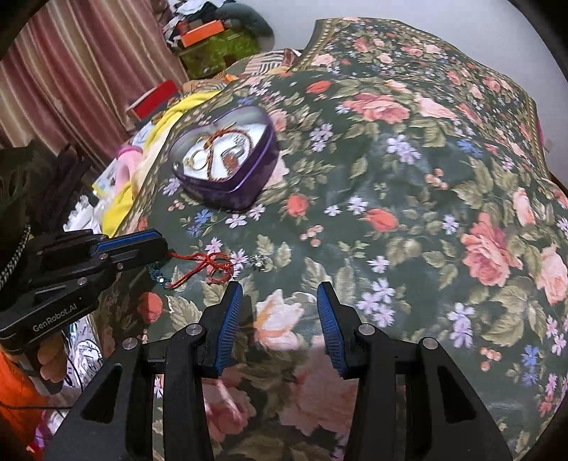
Q: What's the distance between the small silvery trinket located at (258, 261) and the point at (252, 100) in millimeters? Return JSON.
A: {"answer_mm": 213}
Q: Say which is nearer to the lens: the point at (444, 335) or the point at (383, 179). Return JSON.
A: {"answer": "point at (444, 335)"}
Q: Which sits in front relative to the camera, the small silvery trinket located at (258, 261) or the point at (252, 100)? Return JSON.
A: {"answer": "small silvery trinket located at (258, 261)"}
